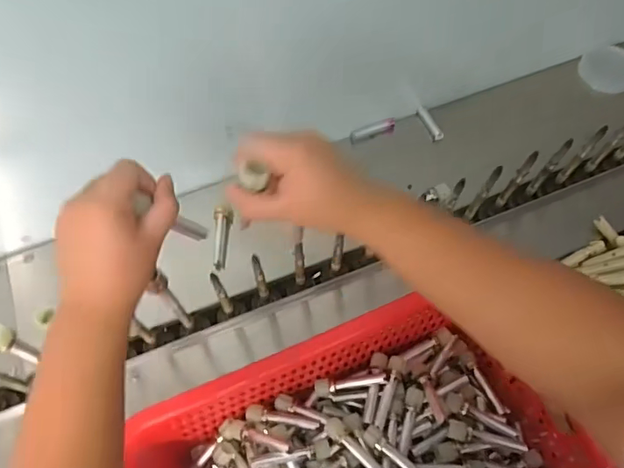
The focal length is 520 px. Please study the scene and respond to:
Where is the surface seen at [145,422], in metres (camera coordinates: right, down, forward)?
(-0.196, 0.222, 0.610)

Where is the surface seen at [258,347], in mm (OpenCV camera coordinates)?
(-78, 164, 748)

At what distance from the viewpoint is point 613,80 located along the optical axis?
0.830 metres

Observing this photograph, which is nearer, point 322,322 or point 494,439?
point 494,439

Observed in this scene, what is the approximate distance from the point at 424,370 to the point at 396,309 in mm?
109

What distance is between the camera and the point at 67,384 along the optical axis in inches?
13.52

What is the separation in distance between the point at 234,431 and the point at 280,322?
15.7 centimetres

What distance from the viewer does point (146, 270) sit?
378 mm

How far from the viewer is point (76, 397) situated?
0.344m

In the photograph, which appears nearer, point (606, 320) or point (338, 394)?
point (606, 320)

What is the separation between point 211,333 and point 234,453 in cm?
15.8

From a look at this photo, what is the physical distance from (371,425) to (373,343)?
101 millimetres

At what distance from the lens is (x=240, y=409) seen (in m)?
0.688

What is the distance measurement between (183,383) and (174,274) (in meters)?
0.153

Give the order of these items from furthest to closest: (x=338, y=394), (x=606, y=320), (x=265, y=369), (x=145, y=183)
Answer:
(x=338, y=394)
(x=265, y=369)
(x=145, y=183)
(x=606, y=320)

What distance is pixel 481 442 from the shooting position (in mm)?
642

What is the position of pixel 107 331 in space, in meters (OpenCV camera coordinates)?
(-0.141, 0.068, 0.359)

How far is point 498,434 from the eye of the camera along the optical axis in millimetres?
651

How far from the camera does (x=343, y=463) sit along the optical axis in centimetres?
63.0

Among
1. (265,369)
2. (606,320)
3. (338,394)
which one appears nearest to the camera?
(606,320)

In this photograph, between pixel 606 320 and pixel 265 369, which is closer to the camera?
pixel 606 320

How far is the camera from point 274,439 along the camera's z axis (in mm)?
653

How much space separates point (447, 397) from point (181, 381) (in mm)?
358
